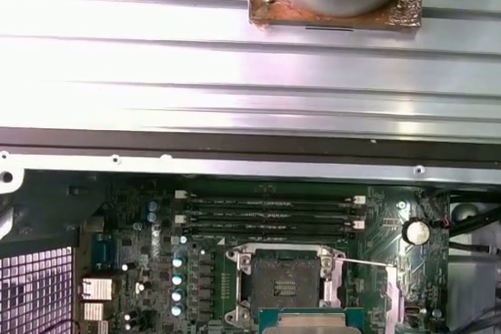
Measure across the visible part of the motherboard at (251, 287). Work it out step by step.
Physical size ≈ 30.0 cm
Endpoints: (83, 283), (445, 292)
Size in the image = sqrt((445 - 83)^2 + (292 - 283)^2) = 362 px
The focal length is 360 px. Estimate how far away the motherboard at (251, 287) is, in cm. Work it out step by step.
Distance = focal length * physical size / size in the image = 360 * 30.0 / 362 = 29.8 cm
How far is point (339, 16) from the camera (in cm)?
31.8
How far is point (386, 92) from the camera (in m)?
0.34
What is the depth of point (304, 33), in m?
0.33
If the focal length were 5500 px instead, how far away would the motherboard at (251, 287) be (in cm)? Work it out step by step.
Distance = focal length * physical size / size in the image = 5500 * 30.0 / 362 = 455.8 cm
